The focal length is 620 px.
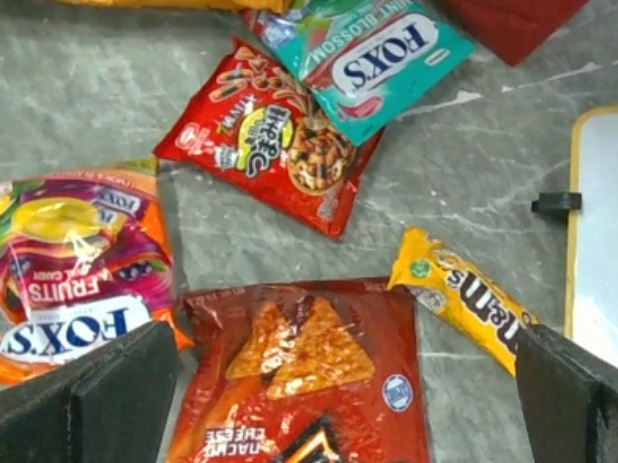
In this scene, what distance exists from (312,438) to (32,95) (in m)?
0.32

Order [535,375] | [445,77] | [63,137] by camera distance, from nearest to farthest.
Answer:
[535,375] < [63,137] < [445,77]

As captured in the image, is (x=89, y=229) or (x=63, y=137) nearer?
(x=89, y=229)

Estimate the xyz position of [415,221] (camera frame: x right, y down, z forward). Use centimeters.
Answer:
(8.1, -0.8, 46.8)

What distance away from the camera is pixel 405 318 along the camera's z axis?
429mm

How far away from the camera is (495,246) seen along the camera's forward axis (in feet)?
1.53

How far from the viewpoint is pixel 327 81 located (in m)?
0.46

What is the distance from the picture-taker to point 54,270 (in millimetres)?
401

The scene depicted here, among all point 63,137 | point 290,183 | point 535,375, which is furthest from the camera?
point 63,137

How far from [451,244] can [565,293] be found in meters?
0.10

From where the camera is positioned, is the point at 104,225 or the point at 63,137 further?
the point at 63,137

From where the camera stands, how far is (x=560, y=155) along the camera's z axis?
49.4 cm

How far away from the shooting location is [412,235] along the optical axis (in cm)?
45.3

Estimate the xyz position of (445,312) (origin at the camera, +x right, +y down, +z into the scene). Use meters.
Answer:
(0.096, 0.057, 0.427)

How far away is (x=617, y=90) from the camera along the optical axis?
517 millimetres

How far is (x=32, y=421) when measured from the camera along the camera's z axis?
8.7 cm

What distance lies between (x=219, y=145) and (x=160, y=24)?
132 mm

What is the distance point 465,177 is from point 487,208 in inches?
1.20

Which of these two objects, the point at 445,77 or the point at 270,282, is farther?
the point at 445,77

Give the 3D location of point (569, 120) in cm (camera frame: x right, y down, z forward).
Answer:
(21.8, -9.3, 50.4)

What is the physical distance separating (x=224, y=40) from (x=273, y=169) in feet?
0.43

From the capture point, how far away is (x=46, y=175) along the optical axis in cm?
42.5

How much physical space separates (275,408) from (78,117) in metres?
0.26
